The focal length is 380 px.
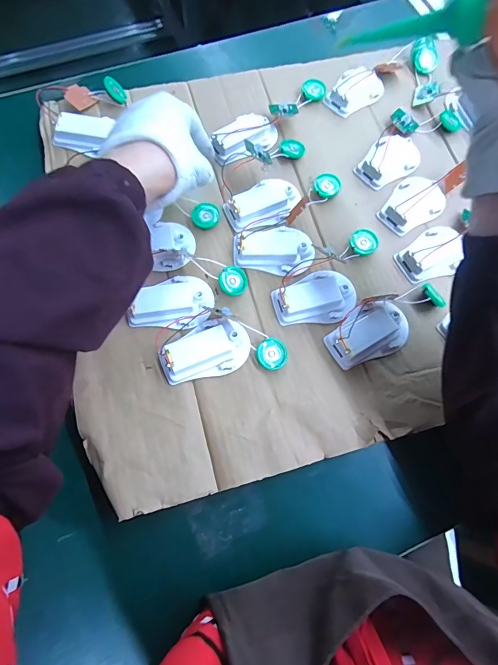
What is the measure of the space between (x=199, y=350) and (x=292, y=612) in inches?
7.78

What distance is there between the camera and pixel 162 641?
11.05 inches

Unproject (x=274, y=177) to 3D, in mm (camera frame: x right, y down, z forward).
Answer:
(28, -169, 414)

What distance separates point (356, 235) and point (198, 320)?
0.595 ft

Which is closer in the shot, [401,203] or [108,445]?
[108,445]

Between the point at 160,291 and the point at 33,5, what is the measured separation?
1714mm

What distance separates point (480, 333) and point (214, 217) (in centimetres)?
26.4

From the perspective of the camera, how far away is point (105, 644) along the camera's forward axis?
28.8 cm

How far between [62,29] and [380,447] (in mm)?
1890

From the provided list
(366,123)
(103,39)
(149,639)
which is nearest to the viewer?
(149,639)

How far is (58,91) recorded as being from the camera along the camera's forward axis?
1.386ft

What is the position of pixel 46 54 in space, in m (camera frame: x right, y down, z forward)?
(-0.697, -0.954, 1.305)

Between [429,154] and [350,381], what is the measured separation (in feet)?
0.916

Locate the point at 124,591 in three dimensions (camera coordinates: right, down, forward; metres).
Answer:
(-0.096, 0.199, 0.292)

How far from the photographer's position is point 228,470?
12.13 inches

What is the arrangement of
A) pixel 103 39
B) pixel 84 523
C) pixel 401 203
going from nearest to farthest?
1. pixel 84 523
2. pixel 401 203
3. pixel 103 39

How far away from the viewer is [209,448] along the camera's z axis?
0.317m

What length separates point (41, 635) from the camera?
0.942ft

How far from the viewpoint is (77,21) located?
147.1 centimetres

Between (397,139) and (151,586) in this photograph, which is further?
(397,139)

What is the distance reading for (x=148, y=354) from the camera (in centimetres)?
34.2

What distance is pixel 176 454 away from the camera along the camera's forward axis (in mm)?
310

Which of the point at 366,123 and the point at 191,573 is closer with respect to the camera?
the point at 191,573
